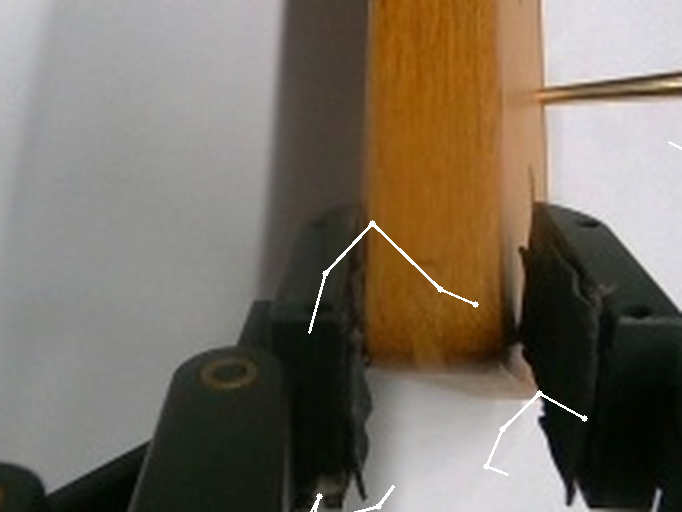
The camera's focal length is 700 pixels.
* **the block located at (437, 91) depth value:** 89 mm
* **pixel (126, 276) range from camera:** 146 mm
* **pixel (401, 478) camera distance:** 182 mm
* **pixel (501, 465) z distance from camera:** 204 mm
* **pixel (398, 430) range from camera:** 184 mm
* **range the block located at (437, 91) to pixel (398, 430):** 116 mm
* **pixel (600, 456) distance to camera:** 67 mm
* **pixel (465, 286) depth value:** 83 mm
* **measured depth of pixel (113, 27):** 152 mm
